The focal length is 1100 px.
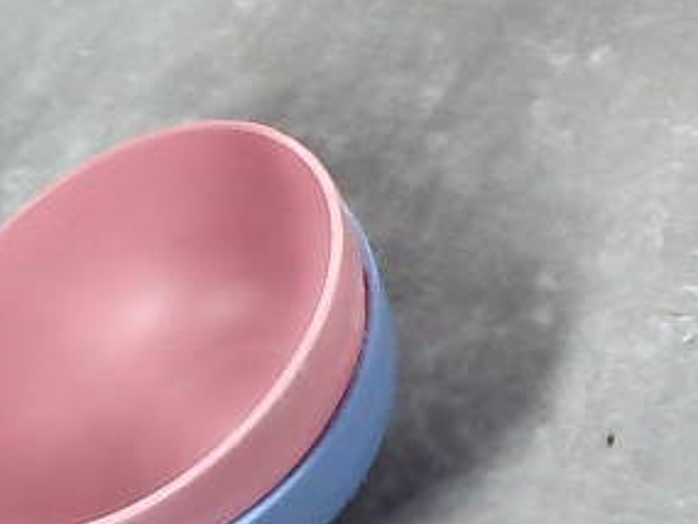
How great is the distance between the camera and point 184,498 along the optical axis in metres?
0.274

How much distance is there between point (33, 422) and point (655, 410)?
0.682 ft

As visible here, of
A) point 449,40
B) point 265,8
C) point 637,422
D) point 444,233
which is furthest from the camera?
point 265,8

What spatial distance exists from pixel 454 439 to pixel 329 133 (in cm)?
16.1

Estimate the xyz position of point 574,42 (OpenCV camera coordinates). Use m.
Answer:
(0.090, -0.087, 0.448)

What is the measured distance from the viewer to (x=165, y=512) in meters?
0.275

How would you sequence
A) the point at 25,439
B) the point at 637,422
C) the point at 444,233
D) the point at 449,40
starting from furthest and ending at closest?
the point at 449,40, the point at 444,233, the point at 25,439, the point at 637,422

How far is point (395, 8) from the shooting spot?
50.1 centimetres

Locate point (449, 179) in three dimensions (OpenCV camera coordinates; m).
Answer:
(0.039, -0.032, 0.432)

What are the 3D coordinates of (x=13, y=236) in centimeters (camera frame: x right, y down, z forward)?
(-11.2, -0.8, 38.3)

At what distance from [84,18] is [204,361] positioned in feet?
0.821

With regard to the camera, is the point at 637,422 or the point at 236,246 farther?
the point at 236,246

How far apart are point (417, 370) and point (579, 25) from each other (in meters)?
0.163

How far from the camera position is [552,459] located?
347mm

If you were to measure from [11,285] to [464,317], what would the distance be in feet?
0.509

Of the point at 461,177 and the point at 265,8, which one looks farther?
the point at 265,8

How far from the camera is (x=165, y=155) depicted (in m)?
0.380

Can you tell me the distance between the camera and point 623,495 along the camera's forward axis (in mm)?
330

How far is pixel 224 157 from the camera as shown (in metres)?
0.371

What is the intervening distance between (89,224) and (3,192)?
155 mm

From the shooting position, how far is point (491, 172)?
0.426 meters

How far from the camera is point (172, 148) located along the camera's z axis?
377mm

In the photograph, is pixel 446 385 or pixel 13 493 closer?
pixel 13 493
